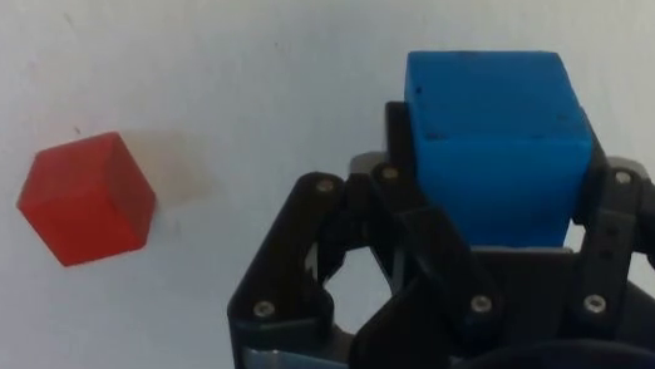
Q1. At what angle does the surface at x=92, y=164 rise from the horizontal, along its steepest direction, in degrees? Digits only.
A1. 89

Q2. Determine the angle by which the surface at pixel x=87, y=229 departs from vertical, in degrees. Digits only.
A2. 88

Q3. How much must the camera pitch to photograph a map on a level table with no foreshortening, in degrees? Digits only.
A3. 38

